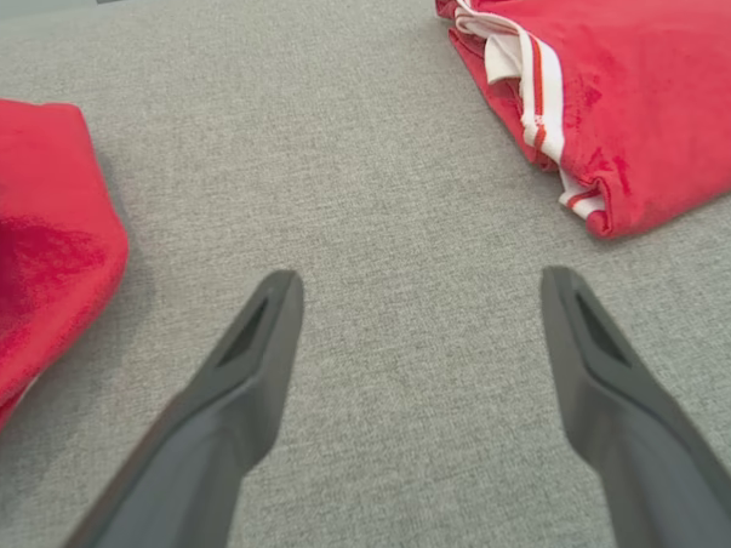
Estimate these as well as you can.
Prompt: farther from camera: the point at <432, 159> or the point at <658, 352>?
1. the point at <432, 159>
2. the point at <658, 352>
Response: 1

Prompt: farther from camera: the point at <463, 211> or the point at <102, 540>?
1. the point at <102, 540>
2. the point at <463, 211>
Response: 2

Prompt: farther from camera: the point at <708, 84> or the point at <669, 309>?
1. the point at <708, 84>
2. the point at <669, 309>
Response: 1

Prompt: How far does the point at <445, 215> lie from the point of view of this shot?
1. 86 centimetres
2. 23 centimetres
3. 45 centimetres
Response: 2

